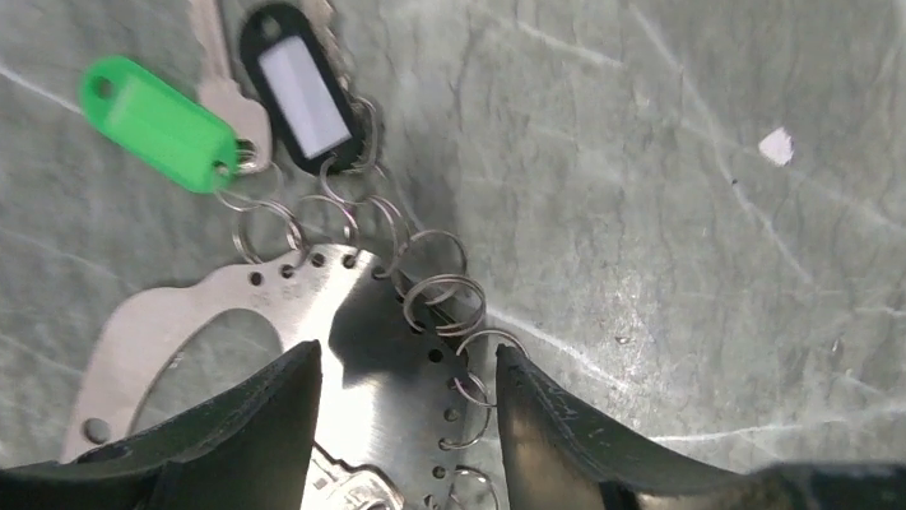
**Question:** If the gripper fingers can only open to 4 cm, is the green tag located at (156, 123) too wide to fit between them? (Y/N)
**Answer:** N

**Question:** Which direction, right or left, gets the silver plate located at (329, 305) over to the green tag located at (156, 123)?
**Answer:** left

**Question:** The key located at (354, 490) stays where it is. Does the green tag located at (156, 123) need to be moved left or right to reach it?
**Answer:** right

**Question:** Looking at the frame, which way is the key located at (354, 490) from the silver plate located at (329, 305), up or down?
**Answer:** down

